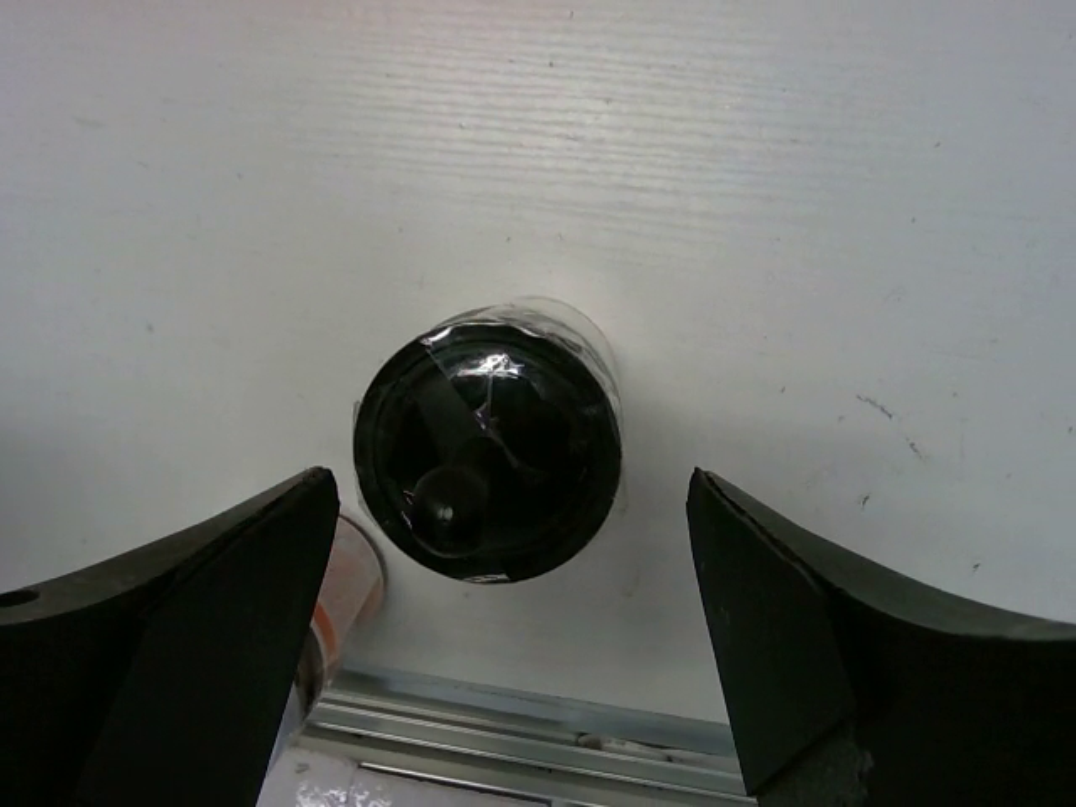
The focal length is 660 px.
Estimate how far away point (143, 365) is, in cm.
26.3
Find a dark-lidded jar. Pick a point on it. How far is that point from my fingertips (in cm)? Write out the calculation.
Where the fingertips would meet: at (510, 487), depth ~ 14.9 cm
Dark-lidded jar: at (488, 463), depth ~ 14.0 cm
Forward = object depth - fingertip depth = 14.0 - 14.9 = -0.9 cm
Right of the fingertips ~ -0.4 cm
Down from the fingertips ~ -0.6 cm
Total distance = sqrt(forward**2 + right**2 + down**2) = sqrt((-0.9)**2 + (-0.4)**2 + (-0.6)**2) = 1.2 cm
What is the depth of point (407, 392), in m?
0.142
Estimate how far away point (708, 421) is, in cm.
24.8
